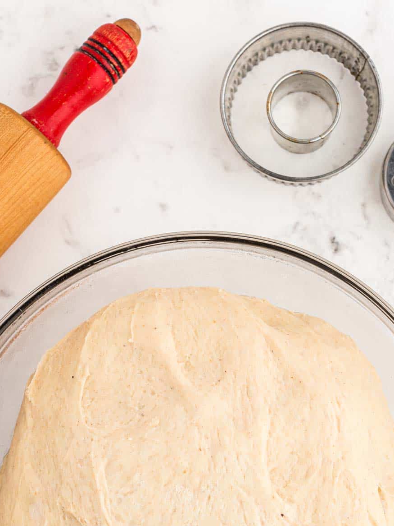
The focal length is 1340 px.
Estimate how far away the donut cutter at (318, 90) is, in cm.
76.2
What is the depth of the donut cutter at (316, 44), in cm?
76.3
